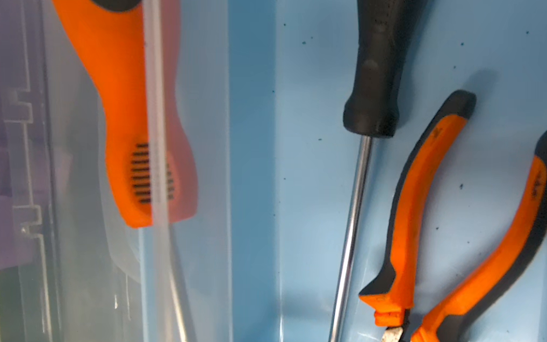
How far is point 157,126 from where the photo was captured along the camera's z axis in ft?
0.391

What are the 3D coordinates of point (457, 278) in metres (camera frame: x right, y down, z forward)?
(0.078, 0.042, 0.138)

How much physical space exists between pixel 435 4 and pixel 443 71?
2.6 cm

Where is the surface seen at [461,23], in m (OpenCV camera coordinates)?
(0.075, -0.055, 0.137)

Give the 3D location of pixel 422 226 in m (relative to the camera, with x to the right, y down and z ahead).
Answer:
(0.066, 0.023, 0.149)

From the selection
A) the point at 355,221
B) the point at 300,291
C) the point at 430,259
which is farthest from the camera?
the point at 300,291

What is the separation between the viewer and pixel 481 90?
13.2 centimetres

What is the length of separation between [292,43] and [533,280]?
0.153 metres

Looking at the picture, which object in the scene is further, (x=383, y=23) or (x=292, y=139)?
(x=292, y=139)

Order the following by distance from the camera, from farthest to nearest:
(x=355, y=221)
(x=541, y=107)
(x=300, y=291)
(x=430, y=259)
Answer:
(x=300, y=291), (x=355, y=221), (x=430, y=259), (x=541, y=107)

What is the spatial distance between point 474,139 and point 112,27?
0.441 feet

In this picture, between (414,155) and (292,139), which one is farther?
(292,139)

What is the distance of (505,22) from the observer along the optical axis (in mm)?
126

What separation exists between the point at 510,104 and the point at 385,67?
0.164ft

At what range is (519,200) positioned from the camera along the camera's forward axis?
0.122 metres

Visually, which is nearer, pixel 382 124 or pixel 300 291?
pixel 382 124

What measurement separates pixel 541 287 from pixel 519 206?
3.2cm

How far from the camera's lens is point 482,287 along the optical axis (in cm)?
12.0

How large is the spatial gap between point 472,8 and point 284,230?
0.436 ft

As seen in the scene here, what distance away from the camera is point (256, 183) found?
202 mm

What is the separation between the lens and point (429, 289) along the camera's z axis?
146 millimetres

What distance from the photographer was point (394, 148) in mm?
157

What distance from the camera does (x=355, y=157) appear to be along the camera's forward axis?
0.170 meters
